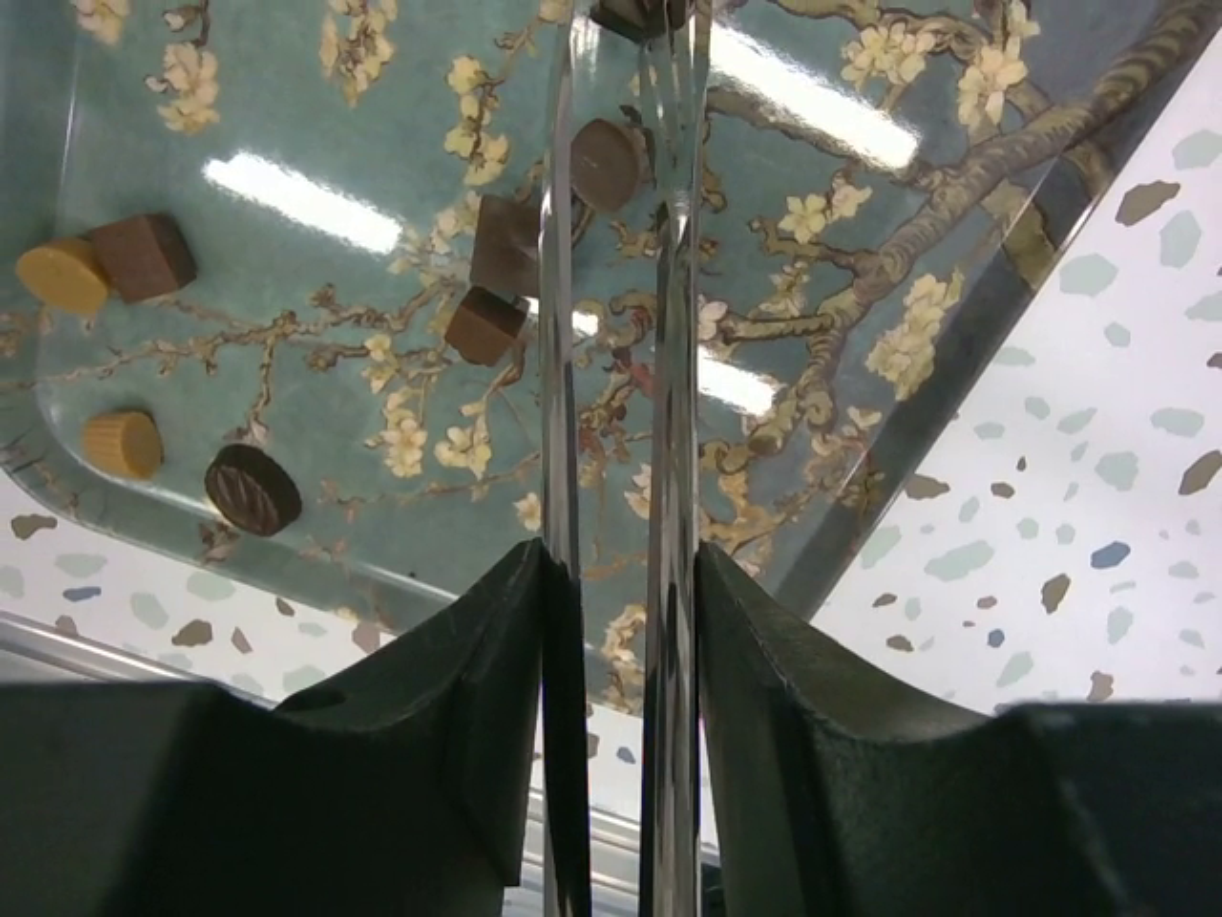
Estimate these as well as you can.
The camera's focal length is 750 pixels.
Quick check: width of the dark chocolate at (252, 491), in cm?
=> About 3.4cm across.
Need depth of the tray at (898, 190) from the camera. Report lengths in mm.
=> That's 237mm.
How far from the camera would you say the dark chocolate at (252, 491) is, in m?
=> The camera is 0.267m from the dark chocolate at (252, 491).
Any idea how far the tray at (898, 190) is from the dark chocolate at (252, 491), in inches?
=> I get 9.5in.
